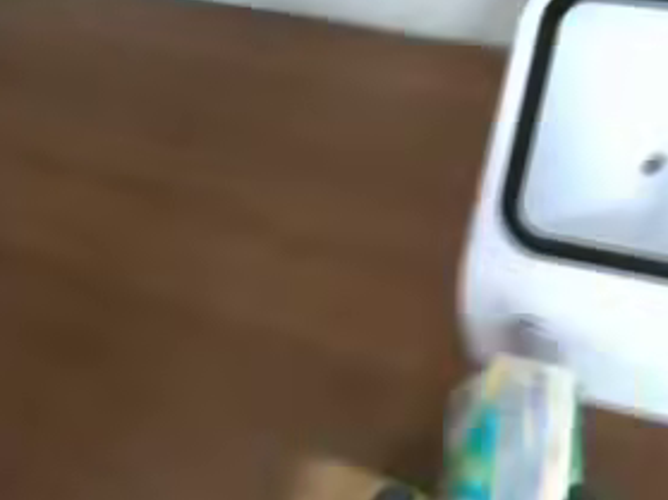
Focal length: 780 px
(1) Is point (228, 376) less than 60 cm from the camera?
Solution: Yes.
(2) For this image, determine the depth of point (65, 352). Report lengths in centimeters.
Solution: 36.7 cm.
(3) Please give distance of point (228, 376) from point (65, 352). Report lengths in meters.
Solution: 0.086 m.
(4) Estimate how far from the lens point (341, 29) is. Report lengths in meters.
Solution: 0.385 m.
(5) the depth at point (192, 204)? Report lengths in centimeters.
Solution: 37.5 cm.
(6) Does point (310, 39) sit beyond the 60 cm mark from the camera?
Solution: No.
